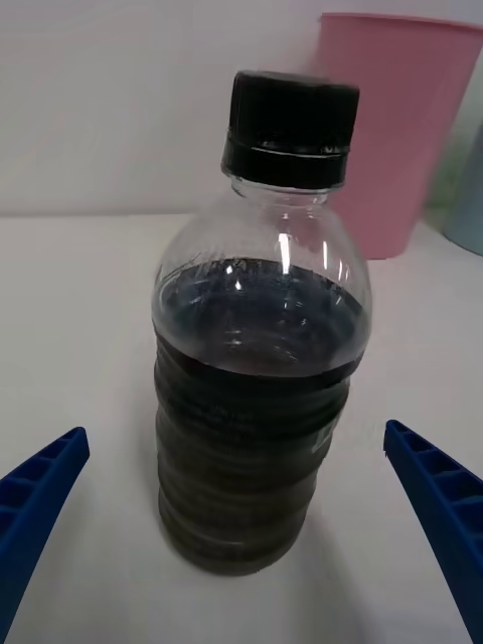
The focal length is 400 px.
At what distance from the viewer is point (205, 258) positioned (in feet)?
0.344

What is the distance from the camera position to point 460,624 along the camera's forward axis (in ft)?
0.529

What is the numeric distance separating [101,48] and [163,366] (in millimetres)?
423

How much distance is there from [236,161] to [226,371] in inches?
2.05

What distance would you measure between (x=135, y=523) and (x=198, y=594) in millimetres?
43

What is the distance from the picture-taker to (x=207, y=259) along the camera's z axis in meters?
0.104

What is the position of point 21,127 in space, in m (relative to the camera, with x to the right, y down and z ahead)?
(-0.235, -0.212, 0.421)

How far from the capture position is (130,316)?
31.7 centimetres

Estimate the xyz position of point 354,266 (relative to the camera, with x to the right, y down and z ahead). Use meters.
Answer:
(0.118, -0.060, 0.407)

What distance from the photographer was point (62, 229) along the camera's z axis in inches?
17.64

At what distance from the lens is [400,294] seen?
0.383 m

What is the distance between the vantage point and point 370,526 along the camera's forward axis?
19.1 centimetres

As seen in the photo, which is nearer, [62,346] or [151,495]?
[151,495]

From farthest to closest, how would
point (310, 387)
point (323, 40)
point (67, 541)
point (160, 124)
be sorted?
point (160, 124) → point (323, 40) → point (67, 541) → point (310, 387)

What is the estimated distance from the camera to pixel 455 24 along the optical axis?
0.323 m

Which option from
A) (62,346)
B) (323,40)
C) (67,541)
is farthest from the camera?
(323,40)

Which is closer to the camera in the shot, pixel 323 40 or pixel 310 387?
pixel 310 387

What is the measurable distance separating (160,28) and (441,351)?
41.6cm

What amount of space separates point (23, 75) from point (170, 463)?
44.2 cm

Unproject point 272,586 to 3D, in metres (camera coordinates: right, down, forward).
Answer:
(0.014, 0.112, 0.167)

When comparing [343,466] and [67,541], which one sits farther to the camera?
[343,466]

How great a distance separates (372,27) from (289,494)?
1.241 ft

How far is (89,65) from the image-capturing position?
1.331 ft
